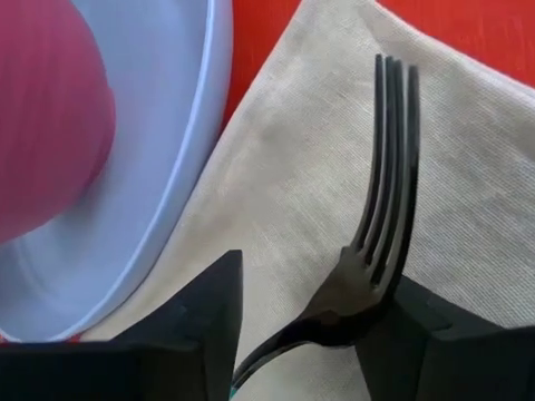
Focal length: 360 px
**Robot, is the beige napkin at pixel (508,250) under 3 cm from your finger tips? Return a boolean.**
False

**side-to-side offset of the dark fork at pixel (352,296) from fingertips**
Right by 1.4 cm

